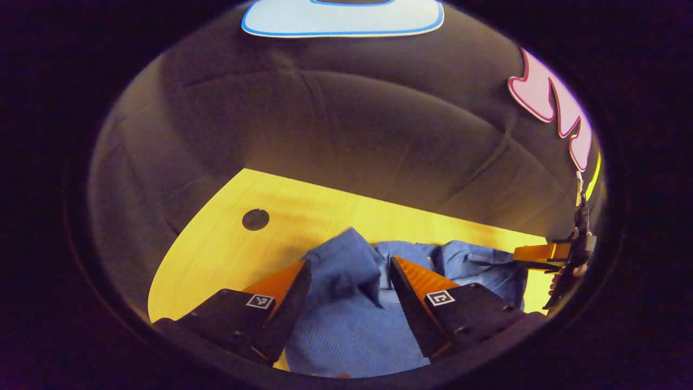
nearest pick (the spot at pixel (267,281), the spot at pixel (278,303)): spot at pixel (278,303)
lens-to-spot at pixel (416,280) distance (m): 0.10
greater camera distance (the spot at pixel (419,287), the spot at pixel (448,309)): spot at pixel (419,287)
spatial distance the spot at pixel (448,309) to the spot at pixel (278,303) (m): 0.08
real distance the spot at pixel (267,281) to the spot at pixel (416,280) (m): 0.10
